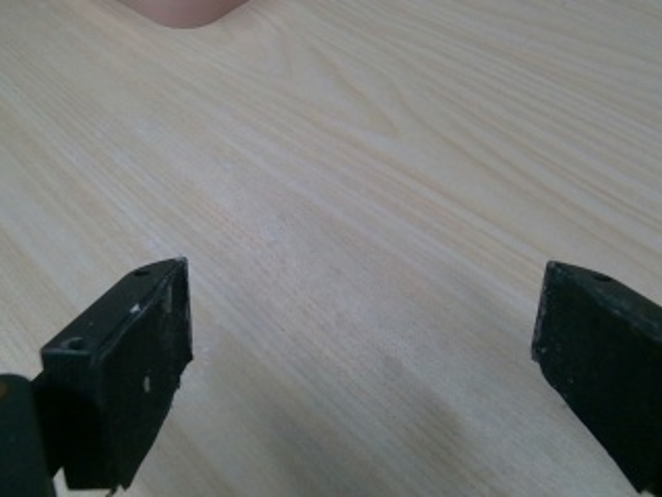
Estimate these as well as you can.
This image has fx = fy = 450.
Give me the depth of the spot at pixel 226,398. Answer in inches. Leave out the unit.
5.0
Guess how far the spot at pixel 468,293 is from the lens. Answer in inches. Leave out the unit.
5.9
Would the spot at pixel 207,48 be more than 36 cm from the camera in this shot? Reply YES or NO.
NO
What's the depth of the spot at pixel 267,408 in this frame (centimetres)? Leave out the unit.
12.6
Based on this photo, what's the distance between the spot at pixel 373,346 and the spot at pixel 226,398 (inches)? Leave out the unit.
1.8
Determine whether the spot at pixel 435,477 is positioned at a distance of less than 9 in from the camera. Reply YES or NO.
YES
